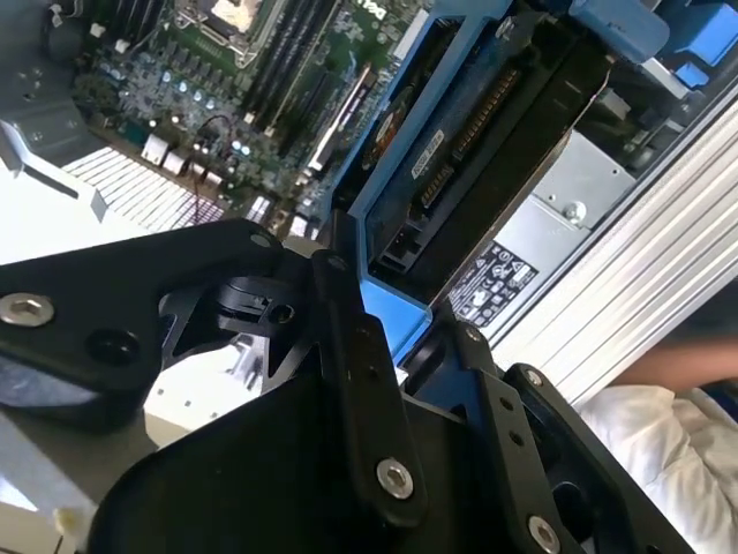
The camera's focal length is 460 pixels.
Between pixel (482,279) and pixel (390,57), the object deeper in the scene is pixel (390,57).
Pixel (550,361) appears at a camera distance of 58.5 centimetres.
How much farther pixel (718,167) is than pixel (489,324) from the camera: 10.7 centimetres.
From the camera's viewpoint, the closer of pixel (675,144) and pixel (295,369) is pixel (295,369).
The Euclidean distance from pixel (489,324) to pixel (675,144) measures 17.1 centimetres.
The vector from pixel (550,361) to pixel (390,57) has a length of 41.7 centimetres.
